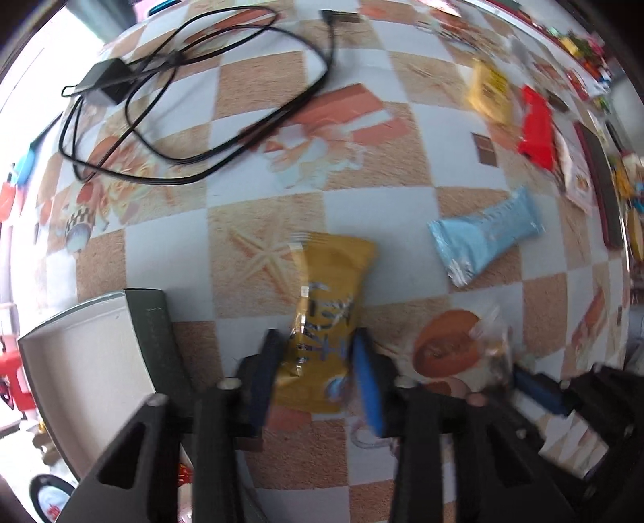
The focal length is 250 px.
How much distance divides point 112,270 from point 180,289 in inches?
2.51

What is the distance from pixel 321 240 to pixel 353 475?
6.02 inches

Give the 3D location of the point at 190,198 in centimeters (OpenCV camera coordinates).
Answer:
(-7.5, -4.5, 12.9)

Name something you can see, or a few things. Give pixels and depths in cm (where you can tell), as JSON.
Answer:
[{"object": "table", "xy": [362, 208], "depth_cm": 12.9}, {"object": "dark yellow snack bag", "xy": [326, 318], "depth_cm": 11.2}, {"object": "long black cord", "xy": [193, 100]}, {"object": "open box", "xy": [77, 354]}]

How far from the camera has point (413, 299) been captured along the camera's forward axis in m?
0.127

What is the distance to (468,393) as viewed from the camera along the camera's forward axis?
0.125m

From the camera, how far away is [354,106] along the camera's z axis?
131mm

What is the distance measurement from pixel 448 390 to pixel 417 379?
26 millimetres

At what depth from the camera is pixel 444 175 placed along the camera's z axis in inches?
5.08

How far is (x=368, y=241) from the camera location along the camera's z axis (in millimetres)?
120

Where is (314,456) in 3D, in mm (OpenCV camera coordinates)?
(-1, 114, 125)

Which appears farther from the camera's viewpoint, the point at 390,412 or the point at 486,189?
the point at 486,189

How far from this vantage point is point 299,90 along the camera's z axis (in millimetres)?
131

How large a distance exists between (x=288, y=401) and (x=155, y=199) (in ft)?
0.475

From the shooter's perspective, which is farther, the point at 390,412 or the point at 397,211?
the point at 397,211

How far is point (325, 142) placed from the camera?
0.130 m

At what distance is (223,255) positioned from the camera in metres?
0.129
